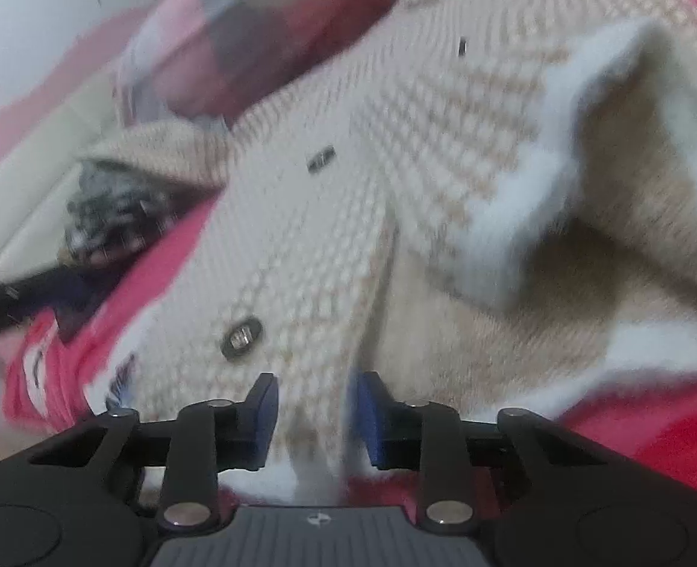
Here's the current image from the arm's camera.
> Is it the case that the surface at (639,445) lies farther from the camera than the surface at (518,247)? (yes/no)
no
> What is the depth value of the surface at (625,477)?
6.0cm
> which one is more distant the surface at (277,167) or the surface at (327,42)
the surface at (327,42)
> Hey, which is nearer the camera, the surface at (628,372) or the surface at (250,61)?
the surface at (628,372)
> Let me check the distance from the surface at (628,372) to the surface at (327,42).
72.0cm
